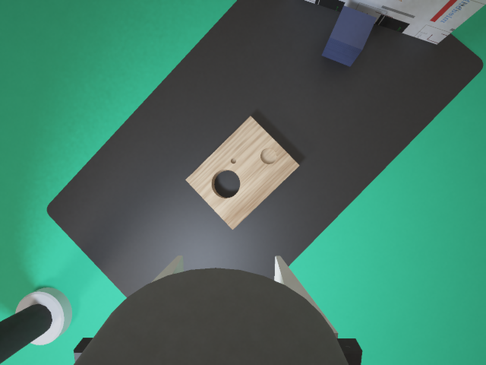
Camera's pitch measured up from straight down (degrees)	5
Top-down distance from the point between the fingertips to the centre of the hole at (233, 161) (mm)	94
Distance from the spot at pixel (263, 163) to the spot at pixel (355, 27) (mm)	238
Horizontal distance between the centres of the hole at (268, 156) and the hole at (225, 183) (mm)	81
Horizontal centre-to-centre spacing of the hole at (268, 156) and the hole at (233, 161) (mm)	57
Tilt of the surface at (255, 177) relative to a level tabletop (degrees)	0
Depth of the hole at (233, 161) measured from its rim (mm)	7
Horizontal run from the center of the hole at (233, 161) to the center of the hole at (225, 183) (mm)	38
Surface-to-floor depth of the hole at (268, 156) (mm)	8
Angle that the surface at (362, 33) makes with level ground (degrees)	0
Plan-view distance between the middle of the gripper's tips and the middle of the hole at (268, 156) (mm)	102
